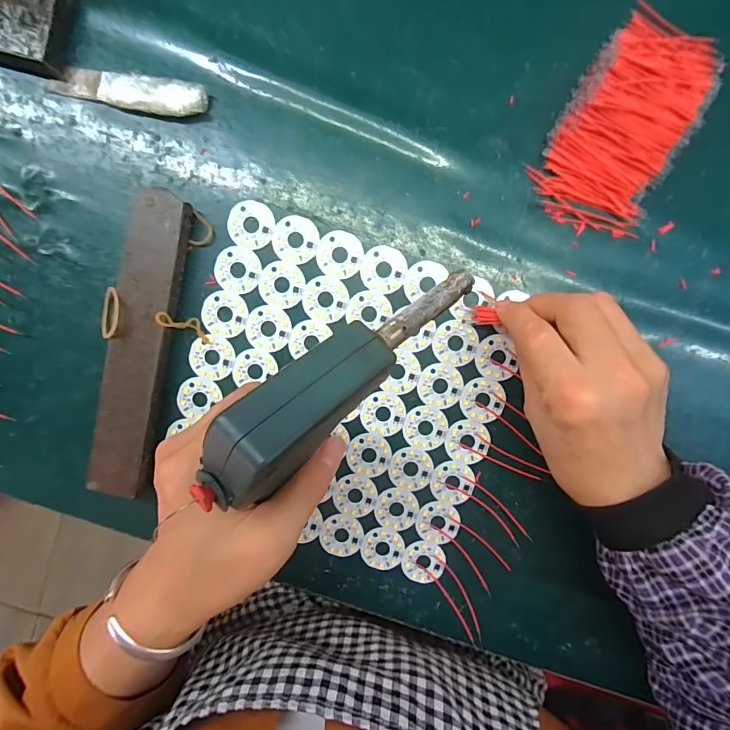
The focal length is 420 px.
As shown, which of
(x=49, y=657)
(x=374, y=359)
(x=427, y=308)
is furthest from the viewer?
(x=49, y=657)

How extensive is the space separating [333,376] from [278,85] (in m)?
0.215

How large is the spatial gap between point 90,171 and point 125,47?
0.081 m

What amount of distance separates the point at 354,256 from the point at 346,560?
8.42 inches

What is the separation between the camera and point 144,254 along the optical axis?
26.9 cm

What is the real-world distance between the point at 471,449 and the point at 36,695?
0.305 meters

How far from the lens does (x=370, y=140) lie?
275 mm

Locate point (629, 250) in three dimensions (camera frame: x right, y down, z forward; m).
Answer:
(0.176, -0.076, 0.284)

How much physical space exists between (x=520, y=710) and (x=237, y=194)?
0.375m

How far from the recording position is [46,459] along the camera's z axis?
0.957 feet

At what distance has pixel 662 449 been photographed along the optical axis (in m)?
0.240

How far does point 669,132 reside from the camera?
262 mm

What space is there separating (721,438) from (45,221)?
487 millimetres

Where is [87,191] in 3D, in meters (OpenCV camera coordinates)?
(-0.188, -0.117, 0.286)

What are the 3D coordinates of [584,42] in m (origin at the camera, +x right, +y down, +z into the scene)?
(0.137, -0.201, 0.269)

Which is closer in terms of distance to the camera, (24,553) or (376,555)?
(376,555)

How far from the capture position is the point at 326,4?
0.891 feet

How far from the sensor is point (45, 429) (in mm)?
292

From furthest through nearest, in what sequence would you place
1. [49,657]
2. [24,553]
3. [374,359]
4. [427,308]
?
[24,553] > [49,657] > [427,308] > [374,359]

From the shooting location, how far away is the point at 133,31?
0.271 metres

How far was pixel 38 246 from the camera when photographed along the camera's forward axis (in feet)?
0.938

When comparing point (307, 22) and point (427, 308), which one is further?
point (307, 22)
